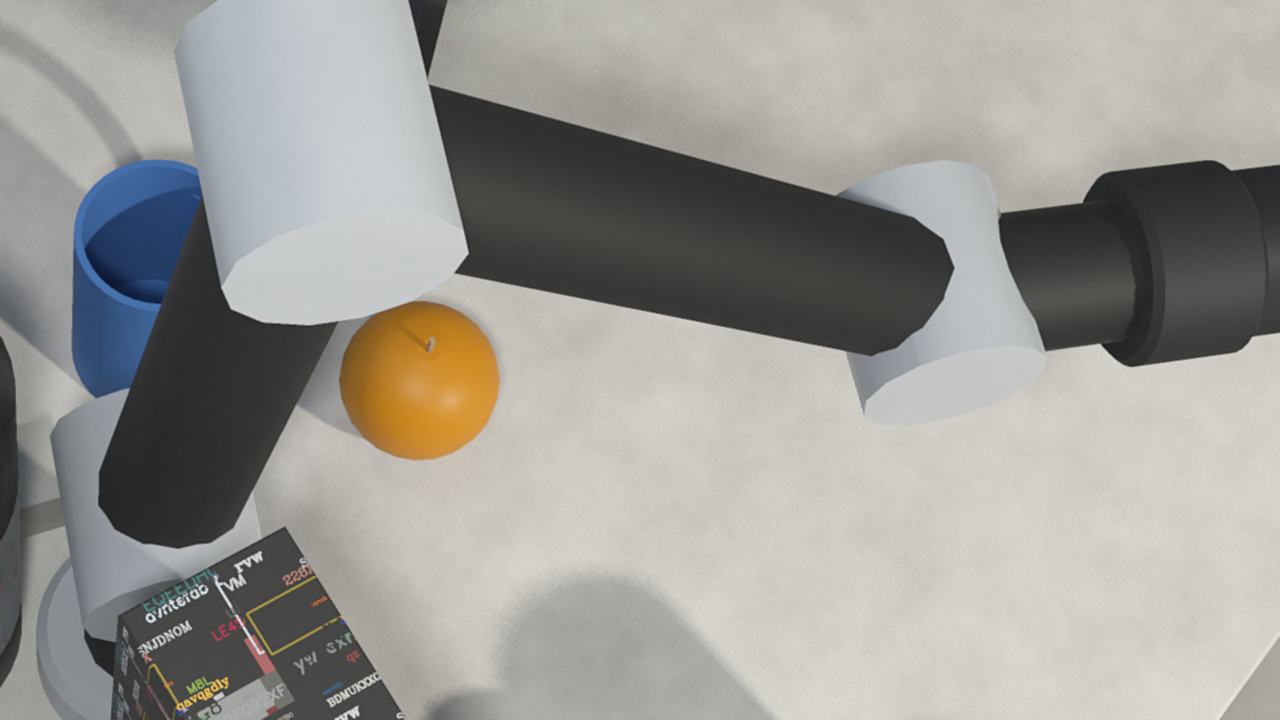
Judging from the image, how far is the spot at pixel [382, 329] from the spot at pixel [1074, 179] in inches? Format: JSON
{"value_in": 13.9}

Please estimate how far the spot at pixel [426, 343] lies from the spot at pixel [717, 148]. I need it in inches. Format: JSON
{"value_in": 8.0}

As seen in the photo, which lies farther from the camera: the spot at pixel [426, 343] or the spot at pixel [1074, 179]? Format: JSON
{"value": "spot at pixel [1074, 179]"}

I need to know which is nearer the camera, the spot at pixel [629, 222] or the spot at pixel [418, 627]. Format: JSON
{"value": "spot at pixel [629, 222]"}

Estimate depth: the spot at pixel [58, 565]. I need it in inches. Format: JSON
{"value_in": 42.1}

i need the depth for the spot at pixel [717, 148]
I need it in inches. Format: JSON
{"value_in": 47.6}

Tell me the distance between the camera and the spot at pixel [382, 329]. I need it in inches. Format: JSON
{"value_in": 42.4}

